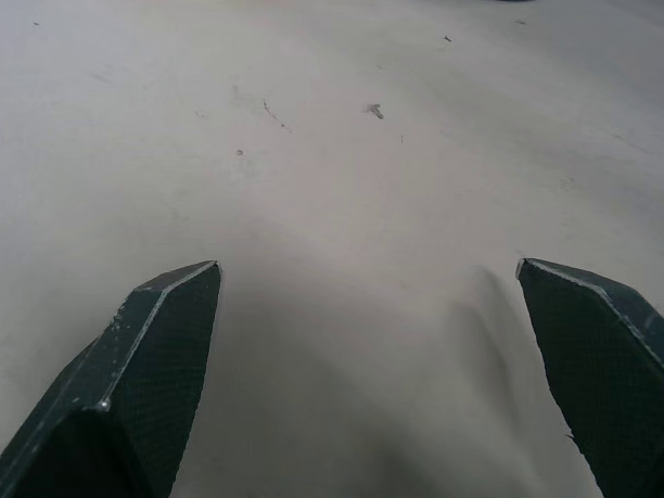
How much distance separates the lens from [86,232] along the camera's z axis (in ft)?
0.369

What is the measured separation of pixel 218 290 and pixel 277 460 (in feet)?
0.133

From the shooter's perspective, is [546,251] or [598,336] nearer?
[598,336]

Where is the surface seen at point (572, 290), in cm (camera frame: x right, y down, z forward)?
(4.4, 0.8, 7.9)

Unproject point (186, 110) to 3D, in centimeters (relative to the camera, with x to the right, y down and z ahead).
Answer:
(-5.0, -4.8, 14.7)

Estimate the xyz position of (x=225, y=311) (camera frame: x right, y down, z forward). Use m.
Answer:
(-0.025, 0.015, 0.102)

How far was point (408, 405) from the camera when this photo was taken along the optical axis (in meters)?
0.095

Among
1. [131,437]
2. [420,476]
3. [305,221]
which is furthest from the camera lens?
[305,221]

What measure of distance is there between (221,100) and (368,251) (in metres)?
0.080

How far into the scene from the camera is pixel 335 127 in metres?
0.150

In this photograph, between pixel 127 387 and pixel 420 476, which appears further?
pixel 420 476

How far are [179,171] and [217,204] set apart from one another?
1.8 centimetres

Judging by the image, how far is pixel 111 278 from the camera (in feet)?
0.344

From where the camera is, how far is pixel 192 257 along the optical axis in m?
0.111

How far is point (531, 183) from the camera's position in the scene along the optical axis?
0.465 feet

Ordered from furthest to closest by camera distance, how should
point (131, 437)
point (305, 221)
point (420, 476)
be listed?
point (305, 221)
point (420, 476)
point (131, 437)

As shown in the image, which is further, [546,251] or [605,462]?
[546,251]

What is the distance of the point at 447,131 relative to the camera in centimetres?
15.5

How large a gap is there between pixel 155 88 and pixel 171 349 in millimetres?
114

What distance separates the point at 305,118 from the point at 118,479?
121mm

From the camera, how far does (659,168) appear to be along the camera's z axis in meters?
0.153

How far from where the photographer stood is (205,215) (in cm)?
12.1
